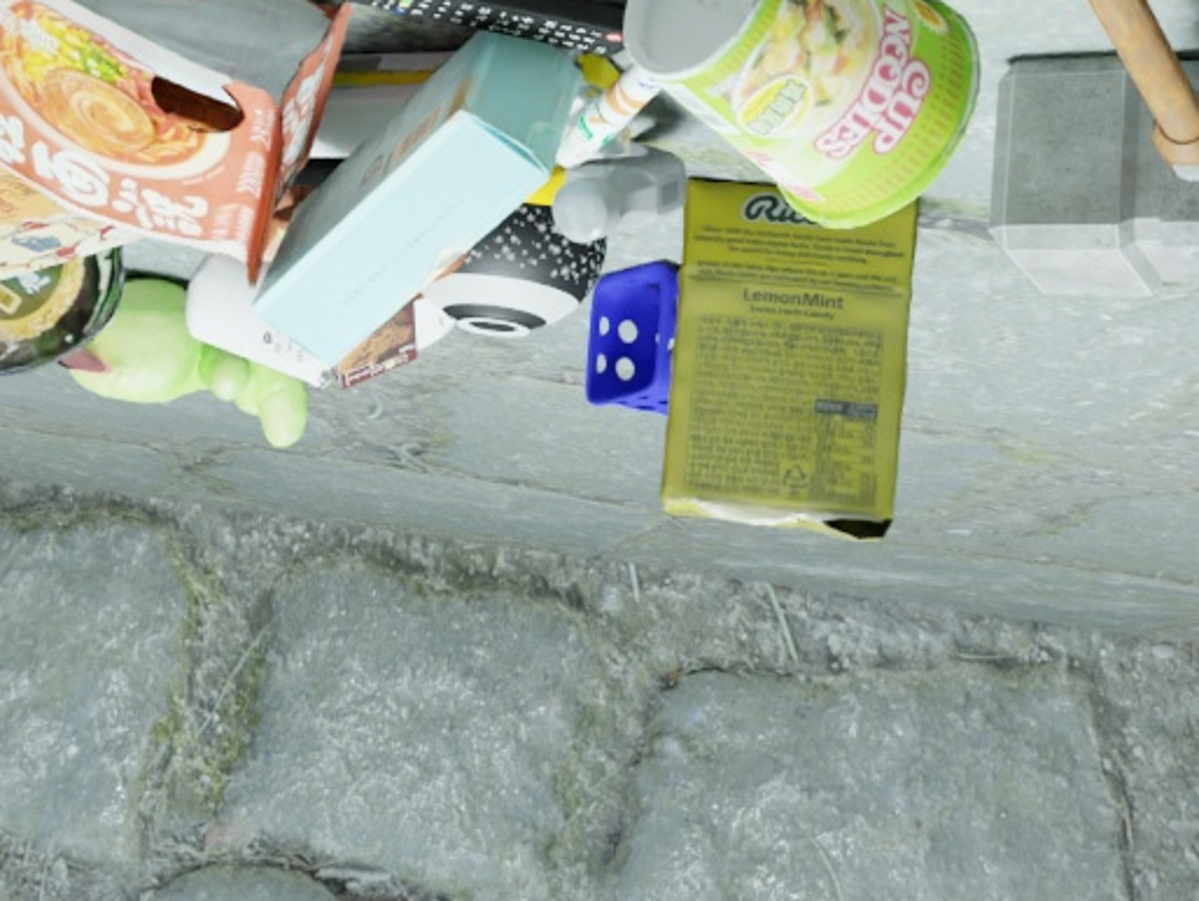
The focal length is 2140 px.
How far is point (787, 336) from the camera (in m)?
1.08
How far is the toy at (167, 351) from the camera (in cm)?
157.2
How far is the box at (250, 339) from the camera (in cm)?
137.8
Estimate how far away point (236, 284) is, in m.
1.28
